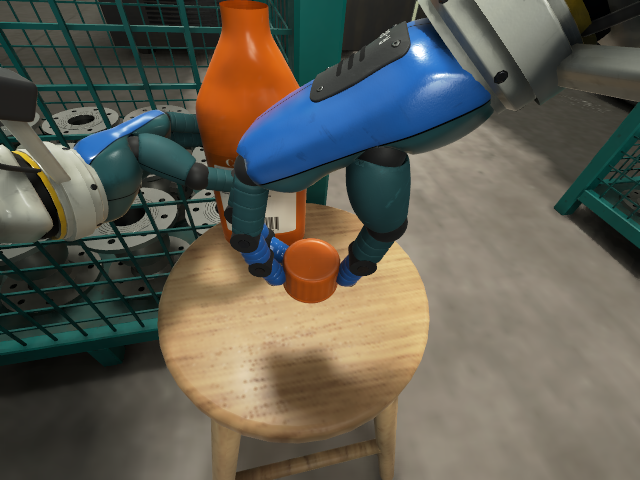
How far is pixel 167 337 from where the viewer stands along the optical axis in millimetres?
281

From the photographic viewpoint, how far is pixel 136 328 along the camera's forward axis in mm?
617

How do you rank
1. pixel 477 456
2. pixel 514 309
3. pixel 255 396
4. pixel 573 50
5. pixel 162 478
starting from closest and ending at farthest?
pixel 573 50, pixel 255 396, pixel 162 478, pixel 477 456, pixel 514 309

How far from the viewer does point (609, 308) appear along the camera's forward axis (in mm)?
889

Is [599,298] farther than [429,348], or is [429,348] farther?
[599,298]

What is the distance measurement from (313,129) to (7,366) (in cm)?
95.0

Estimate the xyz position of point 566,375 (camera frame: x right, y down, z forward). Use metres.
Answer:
(0.608, 0.334, 0.740)

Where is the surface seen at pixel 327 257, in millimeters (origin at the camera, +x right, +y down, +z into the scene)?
(5, 12, 200)

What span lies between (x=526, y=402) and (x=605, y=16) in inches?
33.32

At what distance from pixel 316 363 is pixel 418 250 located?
2.636 ft

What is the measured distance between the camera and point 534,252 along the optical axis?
3.384 feet

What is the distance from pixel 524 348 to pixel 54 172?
3.190 feet

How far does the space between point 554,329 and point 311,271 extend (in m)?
0.939

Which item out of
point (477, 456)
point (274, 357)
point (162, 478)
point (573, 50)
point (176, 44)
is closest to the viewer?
point (573, 50)

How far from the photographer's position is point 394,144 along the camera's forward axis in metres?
0.112

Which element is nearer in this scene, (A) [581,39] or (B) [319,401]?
(A) [581,39]

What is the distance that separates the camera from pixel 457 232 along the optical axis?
3.533ft

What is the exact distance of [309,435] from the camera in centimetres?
23.8

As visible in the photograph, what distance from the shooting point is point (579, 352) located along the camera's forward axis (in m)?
0.785

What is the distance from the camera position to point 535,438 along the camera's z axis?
641 millimetres

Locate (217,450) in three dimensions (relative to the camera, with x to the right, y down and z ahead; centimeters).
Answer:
(-11.6, 23.9, 34.1)

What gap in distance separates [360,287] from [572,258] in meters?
1.065

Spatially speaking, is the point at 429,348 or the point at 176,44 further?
the point at 176,44
